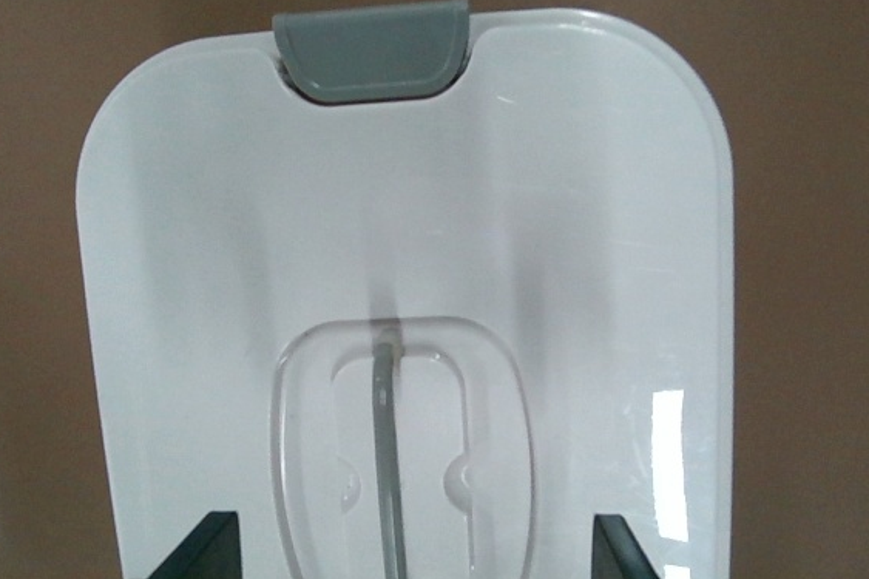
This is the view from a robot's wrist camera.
Input: What is the grey clip at x=398, y=51's position relative to the fingertips, in the tool frame in m? Format: JSON Positive means right and down and forward.
Output: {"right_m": -0.007, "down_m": -0.145, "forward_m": 0.040}
